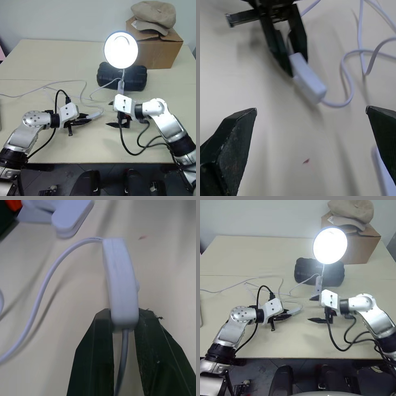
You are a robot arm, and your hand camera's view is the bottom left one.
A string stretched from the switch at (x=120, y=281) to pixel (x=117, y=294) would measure 7 millimeters.
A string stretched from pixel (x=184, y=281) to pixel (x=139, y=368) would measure 81 millimeters.
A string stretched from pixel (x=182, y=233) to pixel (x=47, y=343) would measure 157 millimeters.
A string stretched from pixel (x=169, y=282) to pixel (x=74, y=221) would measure 125 millimeters.
